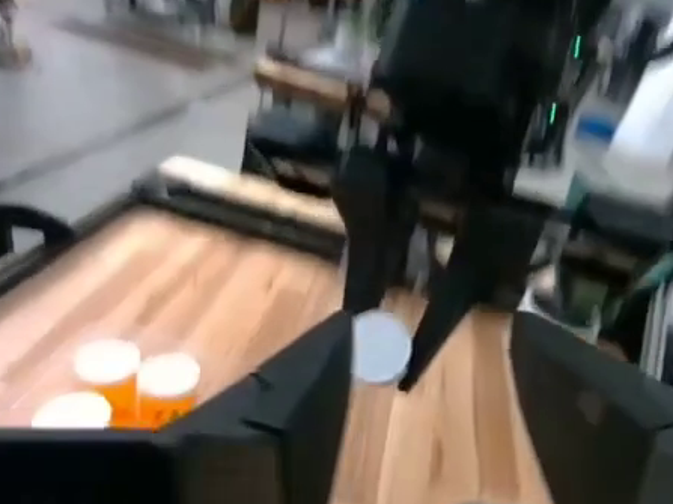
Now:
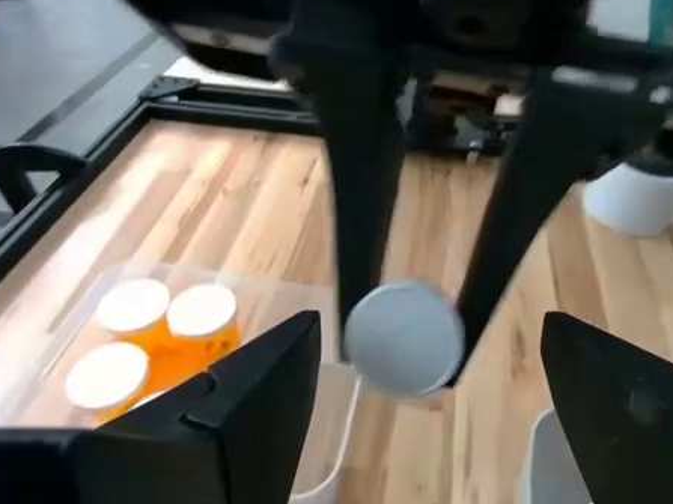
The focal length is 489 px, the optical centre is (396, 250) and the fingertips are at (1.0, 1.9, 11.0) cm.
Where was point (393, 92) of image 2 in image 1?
[396, 213]
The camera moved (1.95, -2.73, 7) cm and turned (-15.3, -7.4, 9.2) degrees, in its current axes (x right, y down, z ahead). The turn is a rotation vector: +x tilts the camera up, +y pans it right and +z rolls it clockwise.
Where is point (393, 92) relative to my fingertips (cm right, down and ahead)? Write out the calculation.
Same point in image 1: (396, 213)
Lens distortion: small
Without the rotation = (396, 213) rotated by (15.3, 7.4, -9.2) degrees = (444, 70)
Shift in x = 444 - 393 = 51 px
Pixels from centre = 444 - 396 = 48 px
Depth = (focal length * move right - pixels from centre * move ahead) / shift = (489 * 1.95 - 48 * 7) / 51 = (953.55 - 336) / 51 = 617.55 / 51 = 12.1 cm
Right of the camera = (x - centre x) * depth / focal length = (393 - 396) * 12.1 / 489 = -0.1 cm
Down from the camera = (y - centre y) * depth / focal length = (92 - 250) * 12.1 / 489 = -3.9 cm
From the fingertips = (right, down, depth) - fingertips = (-0.1, -3.9, 12.1) - (1.0, 1.9, 11.0) = (-1.1, -5.8, 1.1) cm
Between the fingers? no
